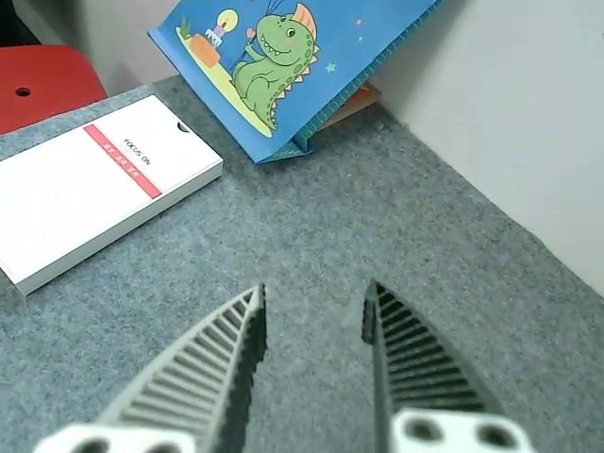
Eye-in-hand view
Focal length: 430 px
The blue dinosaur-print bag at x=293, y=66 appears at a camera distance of 12.7 in.
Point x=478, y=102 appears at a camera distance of 14.5 in.
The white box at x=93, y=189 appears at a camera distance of 11.6 in.
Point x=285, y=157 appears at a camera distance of 13.5 in.
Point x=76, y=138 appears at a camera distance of 12.1 in.
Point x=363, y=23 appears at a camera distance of 12.0 in.
